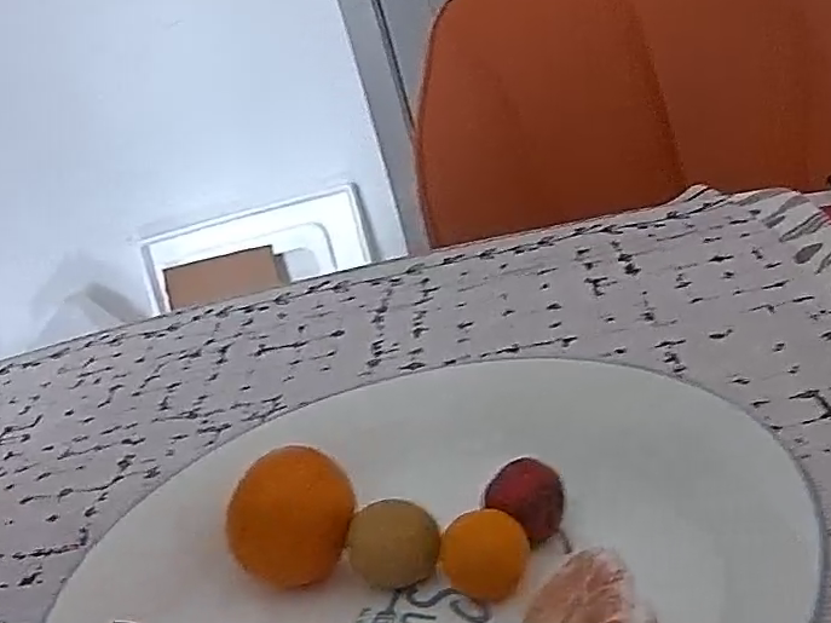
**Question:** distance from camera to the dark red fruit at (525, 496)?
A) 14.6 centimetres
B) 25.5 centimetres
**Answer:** B) 25.5 centimetres

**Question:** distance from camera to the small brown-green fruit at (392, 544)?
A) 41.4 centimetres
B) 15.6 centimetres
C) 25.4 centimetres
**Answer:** C) 25.4 centimetres

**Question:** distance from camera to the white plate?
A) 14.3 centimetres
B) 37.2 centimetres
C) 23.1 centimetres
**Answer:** C) 23.1 centimetres

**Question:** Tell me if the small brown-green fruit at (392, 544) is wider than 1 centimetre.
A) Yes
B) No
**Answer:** A) Yes

